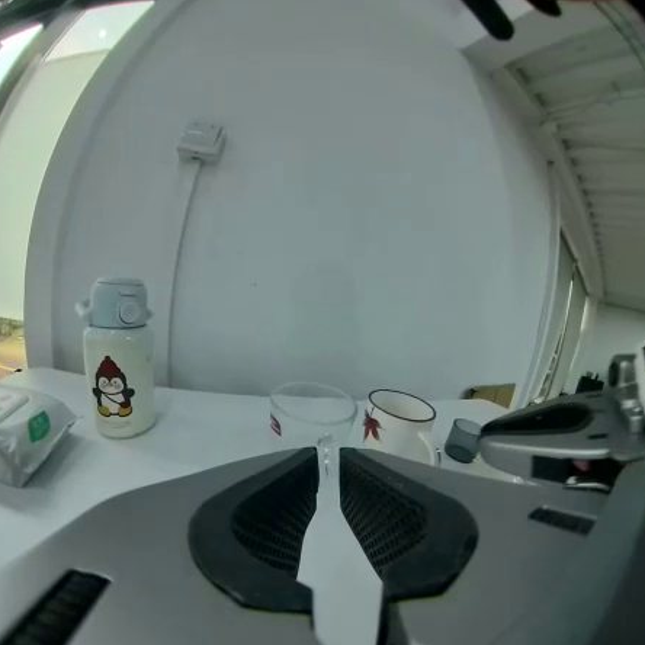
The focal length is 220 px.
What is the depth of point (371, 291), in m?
0.551
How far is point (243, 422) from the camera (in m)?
0.302
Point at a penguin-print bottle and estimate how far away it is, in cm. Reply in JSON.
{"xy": [116, 337], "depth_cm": 17.8}
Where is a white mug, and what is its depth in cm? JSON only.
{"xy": [397, 417], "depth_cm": 19.7}
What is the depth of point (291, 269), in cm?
47.0
